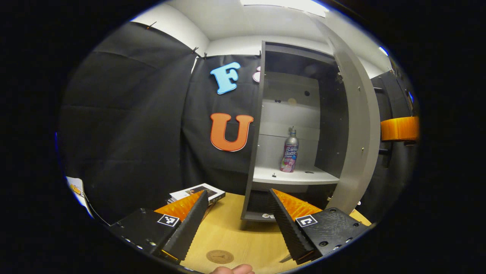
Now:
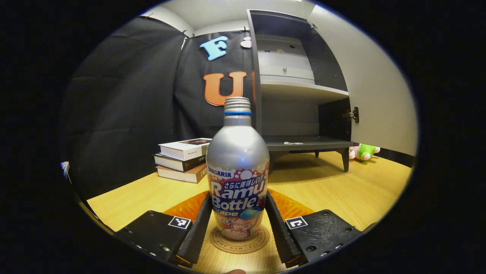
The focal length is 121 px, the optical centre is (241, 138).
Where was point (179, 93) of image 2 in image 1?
[187, 128]
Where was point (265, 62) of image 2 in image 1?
[272, 117]
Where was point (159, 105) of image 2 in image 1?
[166, 142]
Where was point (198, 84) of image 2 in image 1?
[205, 122]
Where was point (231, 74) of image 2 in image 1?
[238, 116]
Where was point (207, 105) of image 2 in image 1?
[212, 148]
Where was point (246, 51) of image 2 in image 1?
[257, 88]
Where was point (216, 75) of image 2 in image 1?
[224, 116]
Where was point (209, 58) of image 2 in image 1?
[219, 91]
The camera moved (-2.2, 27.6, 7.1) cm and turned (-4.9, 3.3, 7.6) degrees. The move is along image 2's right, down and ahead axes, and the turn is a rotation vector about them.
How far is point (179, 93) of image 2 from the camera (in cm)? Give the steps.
In image 1: (187, 128)
Lens distortion: too large to triangulate
Depth by eye ≈ 74.7 cm
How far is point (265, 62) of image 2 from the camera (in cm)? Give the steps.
In image 1: (272, 117)
Lens distortion: too large to triangulate
Depth by eye ≈ 52.9 cm
